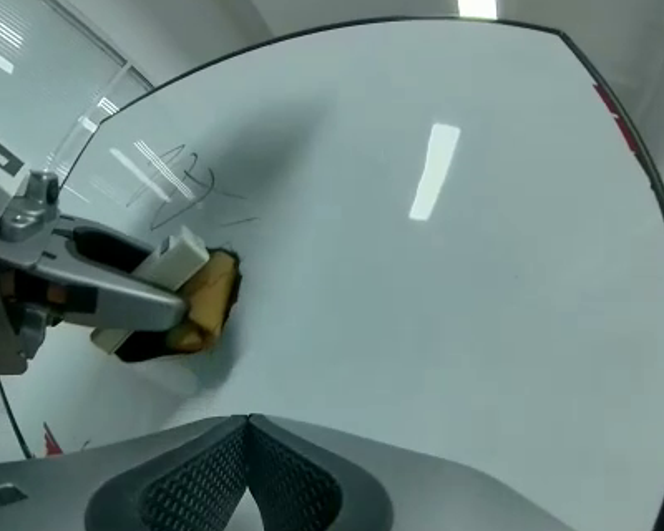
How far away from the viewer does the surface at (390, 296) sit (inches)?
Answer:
6.9
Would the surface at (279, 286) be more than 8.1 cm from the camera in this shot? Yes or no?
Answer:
yes
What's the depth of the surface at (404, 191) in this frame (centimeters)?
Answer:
20.6
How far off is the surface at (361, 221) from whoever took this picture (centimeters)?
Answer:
20.4
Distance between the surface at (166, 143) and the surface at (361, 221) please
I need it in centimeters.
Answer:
36.8
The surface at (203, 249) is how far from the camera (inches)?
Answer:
5.9
